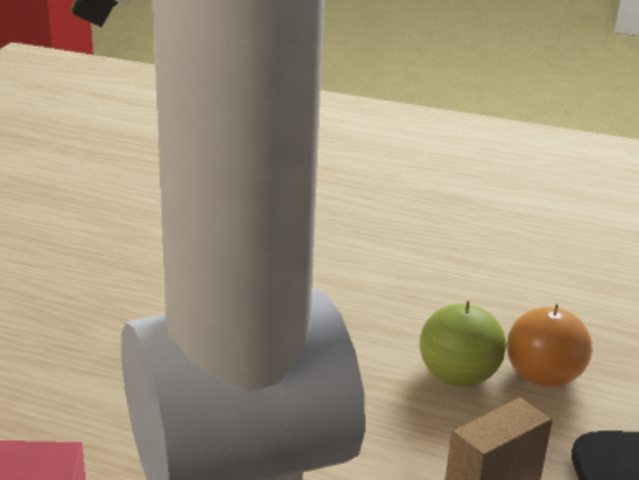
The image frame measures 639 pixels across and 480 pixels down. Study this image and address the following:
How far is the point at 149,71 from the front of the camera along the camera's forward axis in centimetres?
139.6

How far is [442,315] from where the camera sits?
33.41 inches

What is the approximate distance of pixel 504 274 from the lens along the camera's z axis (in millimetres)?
1009

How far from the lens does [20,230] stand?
3.421ft

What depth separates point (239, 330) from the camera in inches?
18.48

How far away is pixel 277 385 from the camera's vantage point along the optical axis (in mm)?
491

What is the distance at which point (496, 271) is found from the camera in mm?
1013
